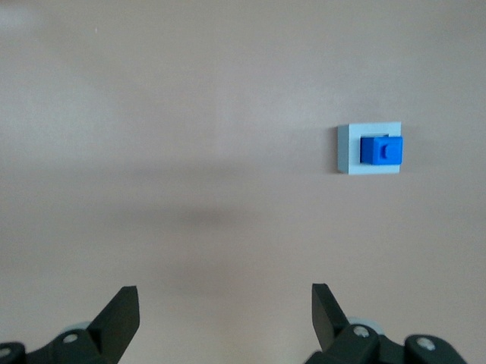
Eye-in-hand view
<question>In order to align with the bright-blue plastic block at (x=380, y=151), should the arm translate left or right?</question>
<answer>Right, that's it.</answer>
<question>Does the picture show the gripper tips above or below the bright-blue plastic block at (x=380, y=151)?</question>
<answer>In the picture, the gripper tips are below the bright-blue plastic block at (x=380, y=151).</answer>
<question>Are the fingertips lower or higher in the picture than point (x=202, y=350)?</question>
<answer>The fingertips are higher in the picture.</answer>
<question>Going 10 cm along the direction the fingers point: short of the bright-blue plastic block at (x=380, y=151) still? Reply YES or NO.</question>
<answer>YES</answer>
